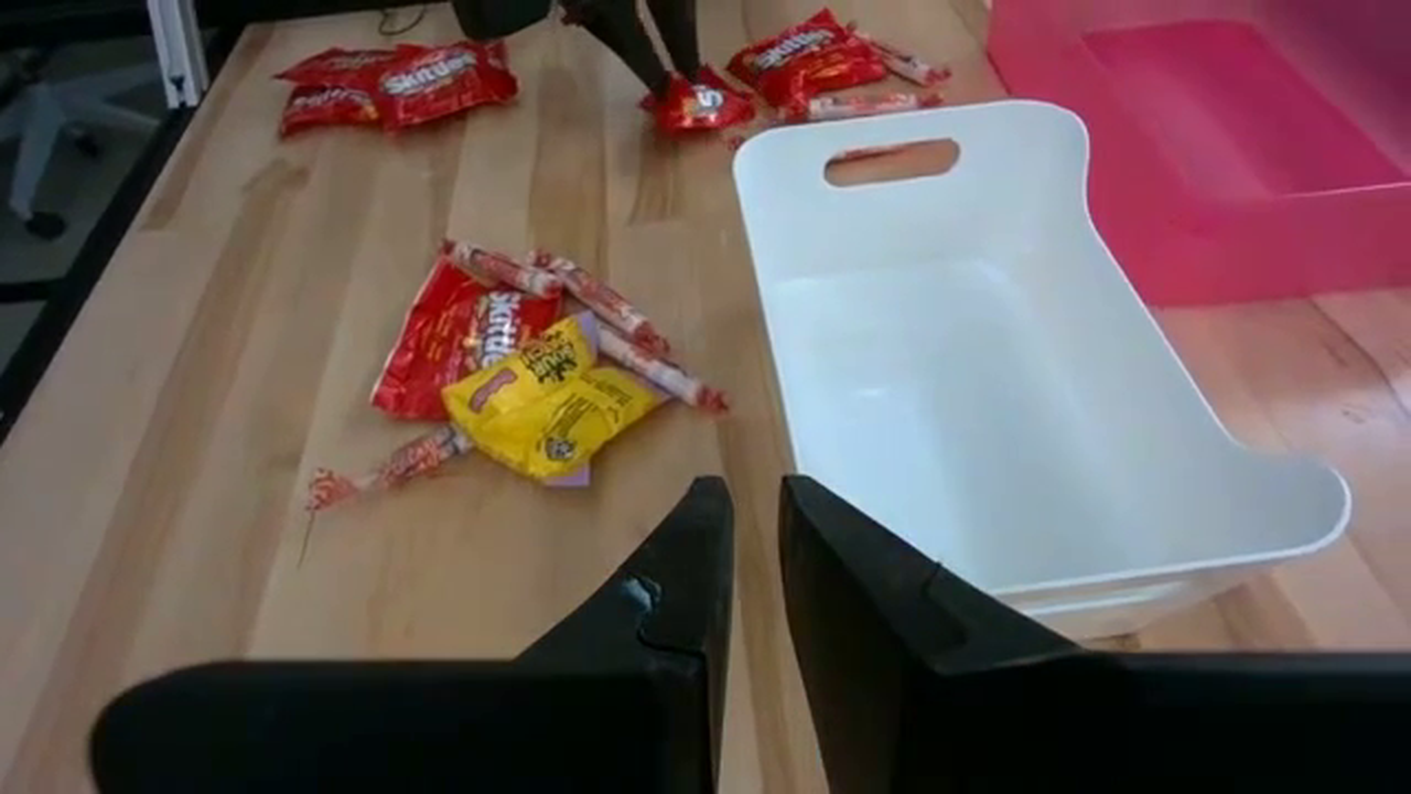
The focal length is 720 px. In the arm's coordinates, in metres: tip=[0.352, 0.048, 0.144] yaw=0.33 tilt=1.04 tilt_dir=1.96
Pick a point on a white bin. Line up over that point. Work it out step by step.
White bin: pixel (1037, 398)
Where the gripper would land: (782, 750)
Gap right in the image ≈ 0.112 m
Gap up in the image ≈ 0.127 m
Image right, in the arm's axes = (cos(yaw), sin(yaw)) = (cos(0.33), sin(0.33)) = (0.946, 0.324)
Image up, in the arm's axes = (-sin(yaw), cos(yaw)) = (-0.324, 0.946)
Move = gap right × image right + gap up × image up = 0.112 × (0.946, 0.324) + 0.127 × (-0.324, 0.946) = (0.065, 0.156) m
Target = tip + move = (0.352, 0.048) + (0.065, 0.156) = (0.417, 0.204) m
Distance to move = √(0.065² + 0.156²) = 0.169 m
Lined up to begin with (within 0.02 m)? 0.169 ≥ 0.02, so no
